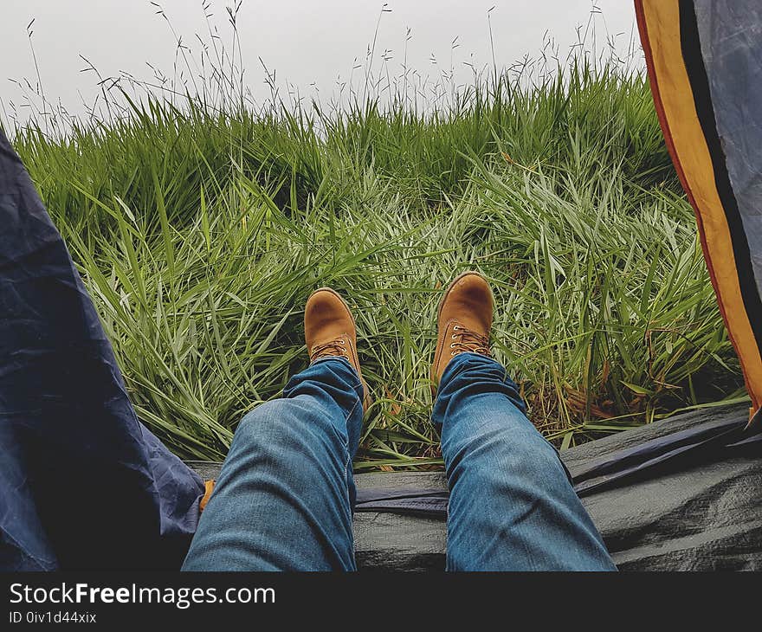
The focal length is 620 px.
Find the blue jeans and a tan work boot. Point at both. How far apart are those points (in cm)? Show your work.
Blue jeans: at (318, 481), depth ≈ 79.0 cm
Tan work boot: at (332, 332), depth ≈ 122.3 cm
Offset in the image plane ≈ 18.0 cm
Depth offset = 122.3 − 79.0 = 43.3 cm
Straight-line distance = √(offset in the image plane² + depth offset²) = √(18.0² + 43.3²) = 46.9 cm
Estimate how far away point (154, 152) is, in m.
1.640
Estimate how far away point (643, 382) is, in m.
1.052
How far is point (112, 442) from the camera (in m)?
0.621
